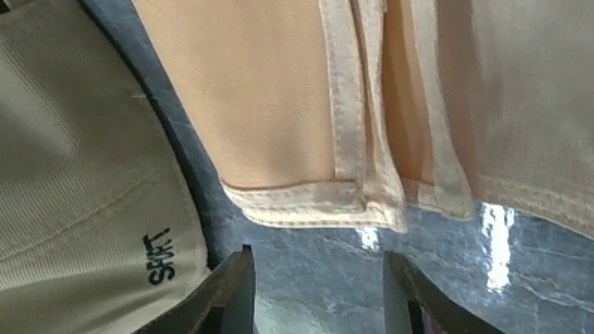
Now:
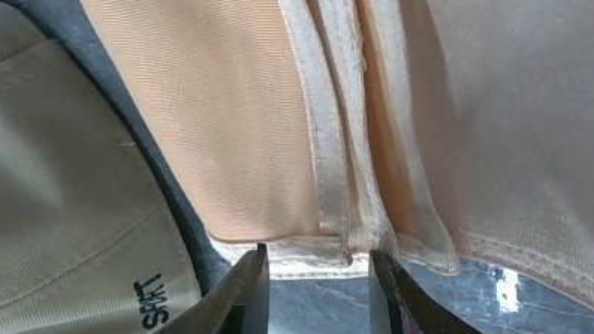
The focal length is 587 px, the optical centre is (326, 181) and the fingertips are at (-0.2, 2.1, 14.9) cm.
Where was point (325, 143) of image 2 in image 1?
[344, 87]
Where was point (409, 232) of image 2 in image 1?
[425, 179]
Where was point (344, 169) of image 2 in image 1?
[362, 115]
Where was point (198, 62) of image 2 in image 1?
[219, 3]
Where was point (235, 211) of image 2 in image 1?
[251, 157]
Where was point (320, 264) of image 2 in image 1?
[335, 210]
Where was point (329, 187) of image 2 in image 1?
[347, 133]
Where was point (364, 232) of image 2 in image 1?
[378, 181]
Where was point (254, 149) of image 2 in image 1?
[272, 95]
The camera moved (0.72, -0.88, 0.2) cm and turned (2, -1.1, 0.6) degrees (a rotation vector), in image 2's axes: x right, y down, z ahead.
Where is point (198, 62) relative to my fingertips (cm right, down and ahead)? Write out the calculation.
Match in image 1: (219, 3)
Lens distortion: small
Corrected for the turn = (219, 3) rotated by (-2, 1.1, -0.6) degrees = (230, 27)
Parallax in y = 27 - 62 = -35 px
Pixels from centre = 27 - 181 = -154 px
Depth = (focal length × move down - pixels from centre × move ahead) / parallax = (587 × (-0.88) - (-154) × 0.2) / (-35) = (-516.56 - (-30.8)) / (-35) = -485.76 / (-35) = 13.9 cm
Right of the camera = (x - centre x) × depth / focal length = (198 - 326) × 13.9 / 587 = -3.0 cm
Down from the camera = (y - centre y) × depth / focal length = (62 - 181) × 13.9 / 587 = -2.8 cm
From the fingertips = (right, down, depth) - fingertips = (-3.0, -2.8, 13.9) - (-0.2, 2.1, 14.9) = (-2.8, -4.9, -1.0) cm
Between the fingers? no
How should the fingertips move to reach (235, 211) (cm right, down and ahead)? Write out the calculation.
Match in image 1: (251, 157)
Lens distortion: small
Corrected for the turn = (251, 157) rotated by (-2, 1.1, -0.6) degrees = (262, 178)
Parallax in y = 178 - 211 = -33 px
Pixels from centre = 178 - 181 = -3 px
Depth = (focal length × move down - pixels from centre × move ahead) / parallax = (587 × (-0.88) - (-3) × 0.2) / (-33) = (-516.56 - (-0.6)) / (-33) = -515.96 / (-33) = 15.6 cm
Right of the camera = (x - centre x) × depth / focal length = (235 - 326) × 15.6 / 587 = -2.4 cm
Down from the camera = (y - centre y) × depth / focal length = (211 - 181) × 15.6 / 587 = 0.8 cm
From the fingertips = (right, down, depth) - fingertips = (-2.4, 0.8, 15.6) - (-0.2, 2.1, 14.9) = (-2.2, -1.3, 0.7) cm
Between the fingers? maybe
